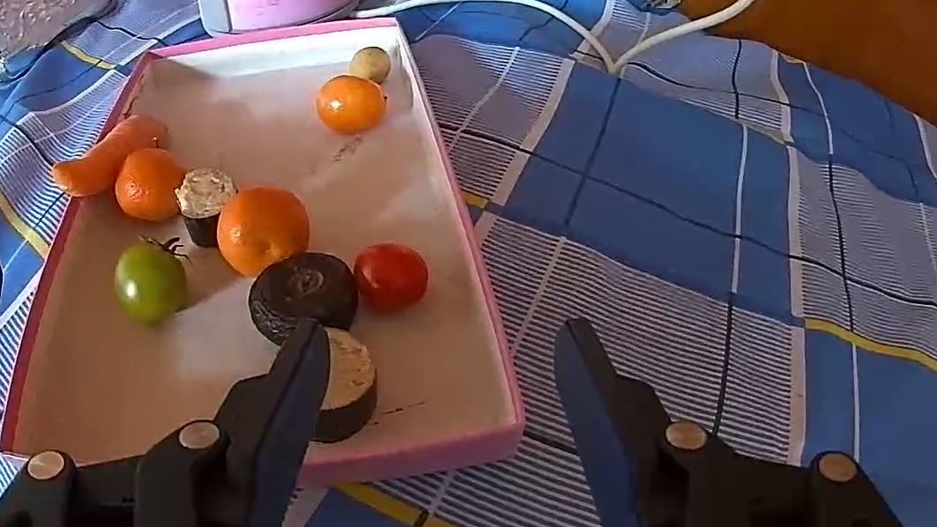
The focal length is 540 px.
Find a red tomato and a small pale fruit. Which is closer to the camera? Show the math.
Red tomato: at (392, 275), depth ≈ 20.8 cm
Small pale fruit: at (369, 64), depth ≈ 33.6 cm
Depths: 20.8 < 33.6
Answer: red tomato
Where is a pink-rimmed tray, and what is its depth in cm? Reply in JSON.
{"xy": [443, 453], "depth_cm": 15.2}
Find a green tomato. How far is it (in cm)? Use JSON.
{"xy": [149, 283], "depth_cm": 19.3}
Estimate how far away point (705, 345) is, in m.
0.216
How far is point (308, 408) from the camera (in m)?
0.096
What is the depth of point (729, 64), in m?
0.399
